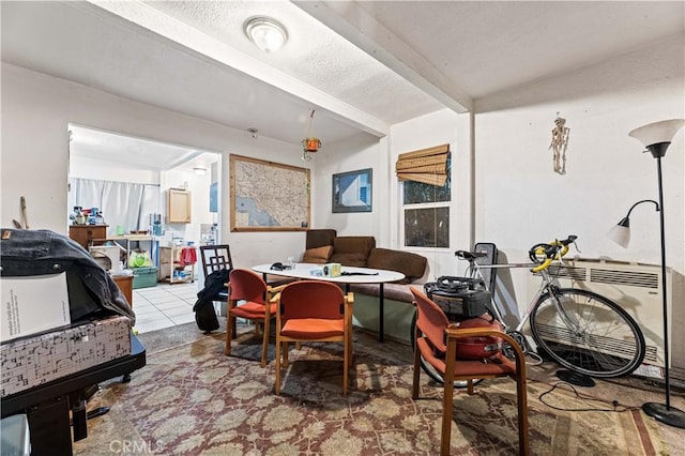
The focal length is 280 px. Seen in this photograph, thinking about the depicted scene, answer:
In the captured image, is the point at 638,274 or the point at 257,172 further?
the point at 257,172

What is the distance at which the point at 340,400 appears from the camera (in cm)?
196

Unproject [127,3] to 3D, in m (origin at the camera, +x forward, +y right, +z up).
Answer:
(1.78, -1.34, 1.40)

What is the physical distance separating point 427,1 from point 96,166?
7349 mm

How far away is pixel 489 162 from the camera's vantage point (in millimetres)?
3133

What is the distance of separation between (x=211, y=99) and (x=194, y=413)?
300 centimetres

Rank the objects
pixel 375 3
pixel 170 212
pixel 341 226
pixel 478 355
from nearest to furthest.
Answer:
pixel 478 355, pixel 375 3, pixel 341 226, pixel 170 212

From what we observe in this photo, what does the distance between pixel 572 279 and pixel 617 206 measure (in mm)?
711

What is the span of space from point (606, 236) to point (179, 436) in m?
3.48

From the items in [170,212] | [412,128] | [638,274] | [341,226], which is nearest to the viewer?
[638,274]

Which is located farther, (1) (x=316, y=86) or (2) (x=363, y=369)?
(1) (x=316, y=86)

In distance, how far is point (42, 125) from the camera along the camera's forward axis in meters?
2.68

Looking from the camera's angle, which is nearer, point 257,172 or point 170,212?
point 257,172

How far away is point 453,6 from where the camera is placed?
6.12ft

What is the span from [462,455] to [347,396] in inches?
31.1

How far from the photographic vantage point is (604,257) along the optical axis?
2.45 metres

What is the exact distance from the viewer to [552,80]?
8.93 ft

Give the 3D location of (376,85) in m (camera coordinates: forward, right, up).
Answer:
(2.93, 0.35, 1.47)

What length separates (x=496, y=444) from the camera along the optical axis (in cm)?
157

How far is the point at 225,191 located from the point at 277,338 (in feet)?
8.73

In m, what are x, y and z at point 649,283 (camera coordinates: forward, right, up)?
(2.14, 2.31, -0.42)

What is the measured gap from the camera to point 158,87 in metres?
2.91

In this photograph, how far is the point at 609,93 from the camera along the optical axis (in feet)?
7.98
